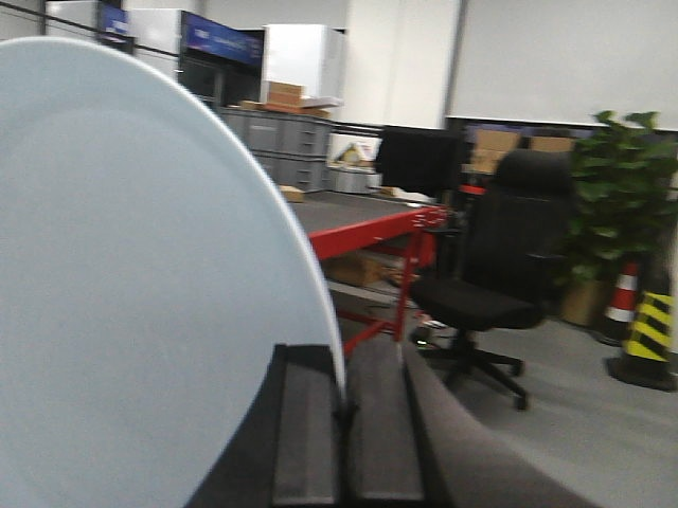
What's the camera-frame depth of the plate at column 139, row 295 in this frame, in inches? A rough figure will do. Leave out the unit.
6
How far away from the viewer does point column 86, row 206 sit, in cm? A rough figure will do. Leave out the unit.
16
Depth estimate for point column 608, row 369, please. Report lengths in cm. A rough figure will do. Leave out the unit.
268
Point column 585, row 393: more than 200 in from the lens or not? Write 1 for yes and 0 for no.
0
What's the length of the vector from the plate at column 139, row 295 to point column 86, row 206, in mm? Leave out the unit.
32
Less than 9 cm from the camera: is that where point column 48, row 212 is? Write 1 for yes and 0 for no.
0
